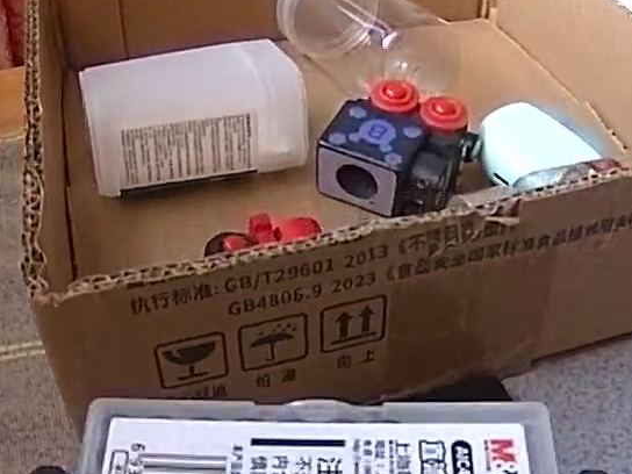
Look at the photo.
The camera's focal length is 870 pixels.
<question>If the black cube near (393, 158) were slid to the box near (404, 309), which way would it move in the image, down or up?</question>
<answer>down</answer>
<question>For the white bottle, the stationary target, which direction must the box near (404, 309) be moved horizontally in the image?</question>
<answer>left</answer>
<question>Should the white bottle go down or up in the frame in order to reach the box near (404, 309)?</question>
<answer>down</answer>
<question>Which side is the black cube near (393, 158) on compared to the white bottle in the image, right or left?</question>
<answer>right</answer>
